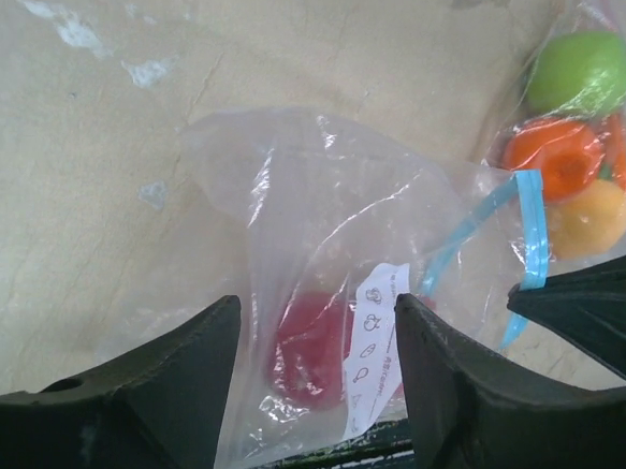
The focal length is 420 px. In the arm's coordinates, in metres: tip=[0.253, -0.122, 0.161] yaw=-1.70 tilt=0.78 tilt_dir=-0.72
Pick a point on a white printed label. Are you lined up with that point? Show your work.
White printed label: pixel (372, 365)
Spot straight below the gripper: (216, 229)
Error right in the image ~ 0.060 m
Error up in the image ~ -0.067 m
Image right, in the arm's axes = (cos(yaw), sin(yaw)) = (cos(-1.70), sin(-1.70)) = (-0.129, -0.992)
Image up, in the arm's axes = (-sin(yaw), cos(yaw)) = (0.992, -0.129)
Move = error right * image right + error up * image up = 0.060 * (-0.129, -0.992) + (-0.067) * (0.992, -0.129) = (-0.074, -0.051) m
Goal = tip + move = (0.253, -0.122) + (-0.074, -0.051) = (0.179, -0.173) m
Distance to move = sqrt((-0.074)**2 + (-0.051)**2) = 0.090 m
Lined up (within 0.02 m)? 0.090 >= 0.02, so no
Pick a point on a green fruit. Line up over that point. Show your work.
Green fruit: pixel (582, 72)
Spot straight below the gripper: (216, 229)
Error right in the image ~ 0.273 m
Error up in the image ~ 0.112 m
Image right, in the arm's axes = (cos(yaw), sin(yaw)) = (cos(-1.70), sin(-1.70)) = (-0.129, -0.992)
Image up, in the arm's axes = (-sin(yaw), cos(yaw)) = (0.992, -0.129)
Move = error right * image right + error up * image up = 0.273 * (-0.129, -0.992) + 0.112 * (0.992, -0.129) = (0.076, -0.285) m
Goal = tip + move = (0.253, -0.122) + (0.076, -0.285) = (0.329, -0.407) m
Distance to move = sqrt(0.076**2 + (-0.285)**2) = 0.295 m
Lined up before moving (within 0.02 m)? 0.295 >= 0.02, so no
